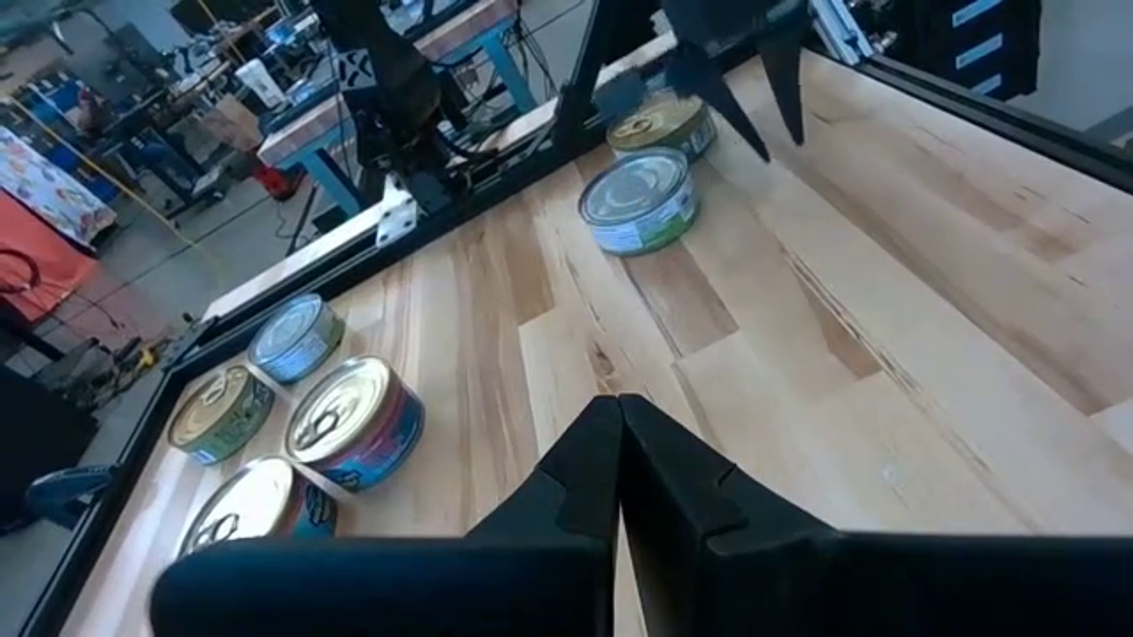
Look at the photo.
Width-wise, the silver-lidded tin at (x=296, y=338) comes in at 8 centimetres.
The distance of the silver-lidded tin at (x=296, y=338) from the tuna tin at (x=670, y=122) is about 37 centimetres.
